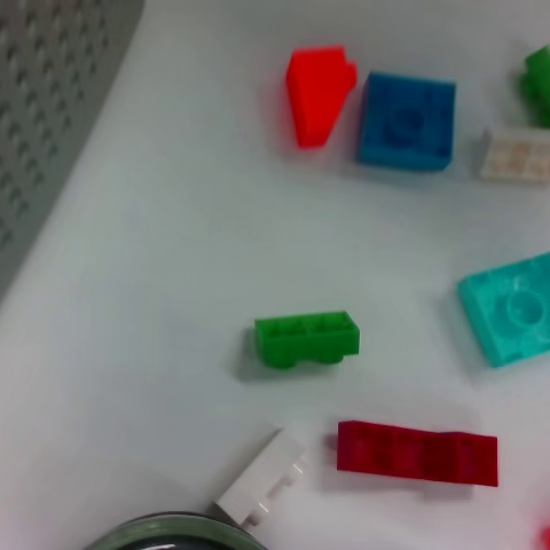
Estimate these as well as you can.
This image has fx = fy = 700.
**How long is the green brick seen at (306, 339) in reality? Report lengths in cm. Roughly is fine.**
3

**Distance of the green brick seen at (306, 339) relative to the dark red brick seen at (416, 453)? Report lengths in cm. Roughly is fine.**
5

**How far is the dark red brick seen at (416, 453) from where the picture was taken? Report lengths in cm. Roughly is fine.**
22

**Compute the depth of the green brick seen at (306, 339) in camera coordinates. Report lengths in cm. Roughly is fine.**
22

